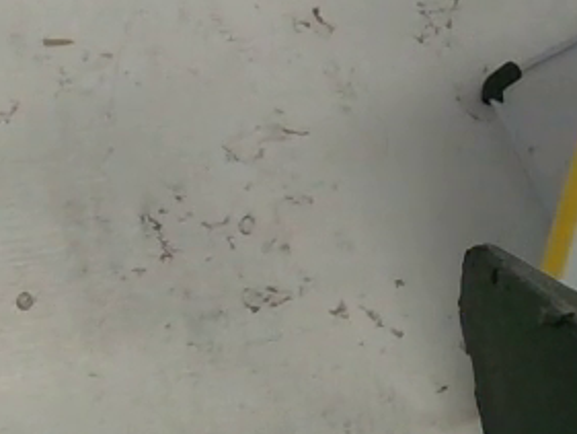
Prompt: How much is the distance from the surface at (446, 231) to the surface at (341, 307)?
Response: A string stretched from the surface at (446, 231) to the surface at (341, 307) would measure 67 millimeters.

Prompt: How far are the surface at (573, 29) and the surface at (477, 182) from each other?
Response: The distance separating the surface at (573, 29) and the surface at (477, 182) is roughly 114 millimeters.

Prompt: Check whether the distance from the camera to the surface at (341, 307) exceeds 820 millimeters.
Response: No

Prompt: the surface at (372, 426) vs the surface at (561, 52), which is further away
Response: Seen from the camera, of the surface at (372, 426) and the surface at (561, 52) the further one is the surface at (561, 52).

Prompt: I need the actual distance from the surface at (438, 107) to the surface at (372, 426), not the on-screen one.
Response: A straight line from the surface at (438, 107) to the surface at (372, 426) would be 155 millimeters long.

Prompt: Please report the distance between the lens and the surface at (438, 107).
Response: The distance between the lens and the surface at (438, 107) is 439 millimeters.

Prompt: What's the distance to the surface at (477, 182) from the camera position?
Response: From where the picture was taken, the surface at (477, 182) is about 438 millimeters away.

